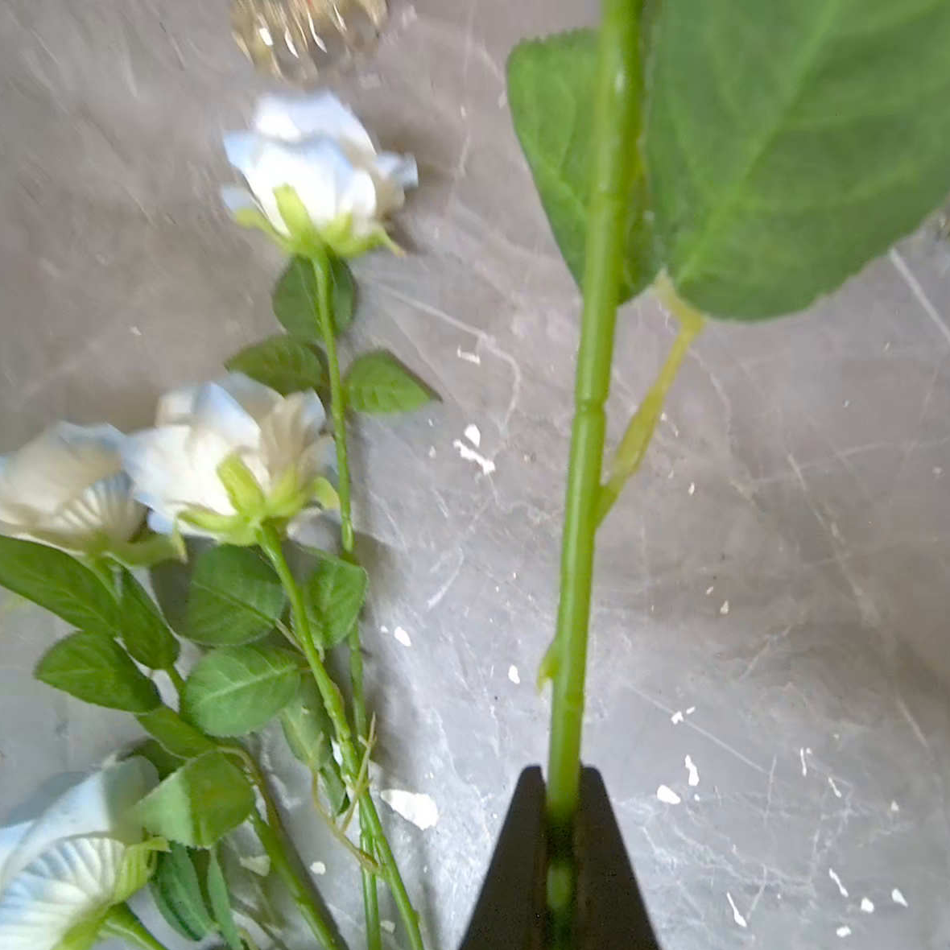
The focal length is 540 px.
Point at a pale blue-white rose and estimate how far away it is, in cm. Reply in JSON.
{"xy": [36, 877], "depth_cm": 18.8}
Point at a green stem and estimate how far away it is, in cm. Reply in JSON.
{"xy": [600, 293], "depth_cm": 7.0}
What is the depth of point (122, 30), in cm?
33.4
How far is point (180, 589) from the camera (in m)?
0.262
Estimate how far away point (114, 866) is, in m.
0.199
